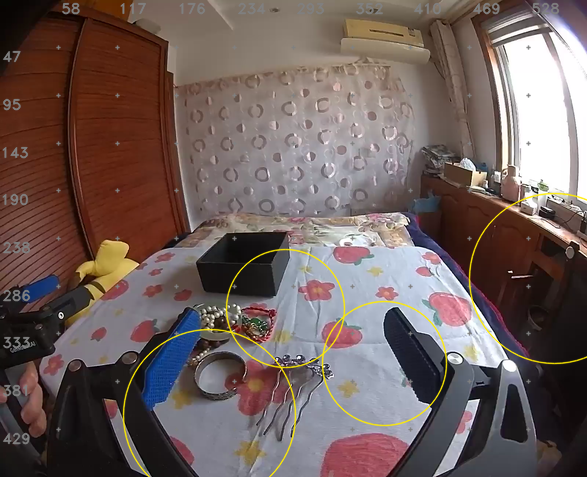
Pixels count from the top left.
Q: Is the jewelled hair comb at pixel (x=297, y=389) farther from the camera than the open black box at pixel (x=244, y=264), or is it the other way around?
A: open black box
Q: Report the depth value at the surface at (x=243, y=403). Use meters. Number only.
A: 0.18
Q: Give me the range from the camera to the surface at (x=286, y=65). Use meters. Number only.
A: 1.65
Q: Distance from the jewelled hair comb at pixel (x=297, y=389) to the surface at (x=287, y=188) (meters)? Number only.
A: 2.09
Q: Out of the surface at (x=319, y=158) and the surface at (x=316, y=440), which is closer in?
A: surface at (x=316, y=440)
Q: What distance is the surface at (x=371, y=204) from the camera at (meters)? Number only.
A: 2.12
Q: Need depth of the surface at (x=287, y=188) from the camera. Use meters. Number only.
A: 2.16
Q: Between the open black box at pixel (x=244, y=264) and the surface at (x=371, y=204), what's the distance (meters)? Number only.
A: 2.04
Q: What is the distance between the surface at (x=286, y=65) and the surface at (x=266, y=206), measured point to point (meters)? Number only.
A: 1.47
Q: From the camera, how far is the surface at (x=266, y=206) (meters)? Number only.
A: 2.25
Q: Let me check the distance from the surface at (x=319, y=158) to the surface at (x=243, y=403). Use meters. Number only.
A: 2.11
